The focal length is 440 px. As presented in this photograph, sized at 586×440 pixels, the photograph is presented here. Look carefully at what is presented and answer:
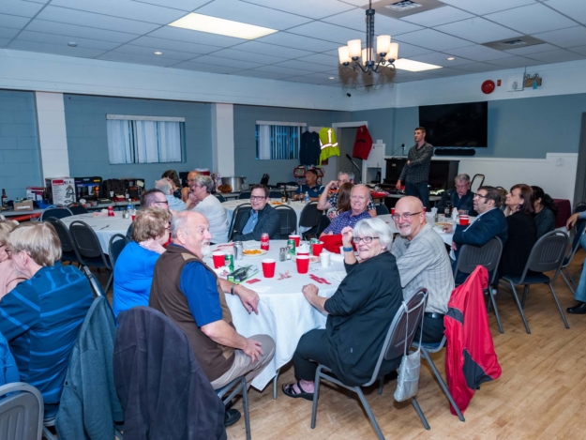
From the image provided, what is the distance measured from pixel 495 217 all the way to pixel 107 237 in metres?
3.71

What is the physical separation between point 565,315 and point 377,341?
10.5 feet

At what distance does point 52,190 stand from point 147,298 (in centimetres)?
515

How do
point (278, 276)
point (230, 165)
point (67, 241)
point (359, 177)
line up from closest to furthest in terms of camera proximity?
point (278, 276) < point (67, 241) < point (230, 165) < point (359, 177)

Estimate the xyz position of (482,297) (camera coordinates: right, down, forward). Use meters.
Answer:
(1.10, 0.45, 2.56)

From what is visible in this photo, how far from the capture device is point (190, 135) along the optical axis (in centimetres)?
863

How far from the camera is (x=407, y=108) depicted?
32.3 ft

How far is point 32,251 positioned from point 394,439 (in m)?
2.18

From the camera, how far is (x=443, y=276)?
2.68 meters

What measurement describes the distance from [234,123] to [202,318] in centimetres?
771

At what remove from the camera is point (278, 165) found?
10207 millimetres

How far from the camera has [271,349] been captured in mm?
2520

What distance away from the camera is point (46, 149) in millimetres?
6727

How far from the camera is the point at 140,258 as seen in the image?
2.39 metres

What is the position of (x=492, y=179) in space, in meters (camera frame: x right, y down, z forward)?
(3.92, -0.79, 8.62)

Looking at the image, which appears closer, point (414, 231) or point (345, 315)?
point (345, 315)

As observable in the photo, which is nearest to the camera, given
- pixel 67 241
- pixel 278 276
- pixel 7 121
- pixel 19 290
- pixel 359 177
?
pixel 19 290

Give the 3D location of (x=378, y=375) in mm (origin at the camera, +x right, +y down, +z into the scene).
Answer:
(456, 833, 2340)

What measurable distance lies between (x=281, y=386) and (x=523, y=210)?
10.1 feet

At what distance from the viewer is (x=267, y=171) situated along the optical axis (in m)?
9.97

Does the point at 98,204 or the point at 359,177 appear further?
the point at 359,177

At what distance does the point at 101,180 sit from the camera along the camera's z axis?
729 cm

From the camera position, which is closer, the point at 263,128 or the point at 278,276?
the point at 278,276
